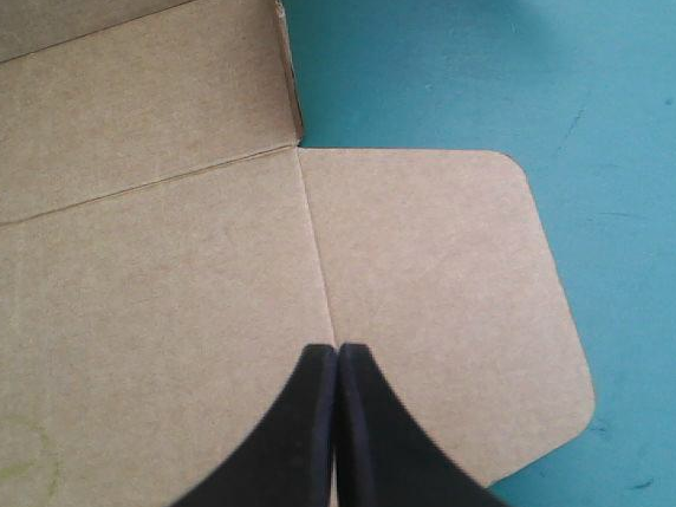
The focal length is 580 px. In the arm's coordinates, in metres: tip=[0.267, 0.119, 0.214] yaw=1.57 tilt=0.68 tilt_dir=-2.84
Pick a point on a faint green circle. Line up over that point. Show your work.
Faint green circle: at (6, 466)
Going straight down, the gripper lands at: (398, 394)
Offset right in the image ≈ -0.176 m
Offset up in the image ≈ -0.033 m
Image right, in the arm's axes = (cos(yaw), sin(yaw)) = (cos(1.57), sin(1.57)) = (0.001, 1.000)
Image up, in the arm's axes = (-sin(yaw), cos(yaw)) = (-1.000, 0.001)
Move = offset right * image right + offset up * image up = -0.176 * (0.001, 1.000) + (-0.033) * (-1.000, 0.001) = (0.033, -0.176) m
Goal = tip + move = (0.267, 0.119) + (0.033, -0.176) = (0.300, -0.057) m
Distance to move = sqrt(0.033^2 + (-0.176)^2) = 0.179 m
Lined up to begin with (within 0.02 m)? 0.179 >= 0.02, so no
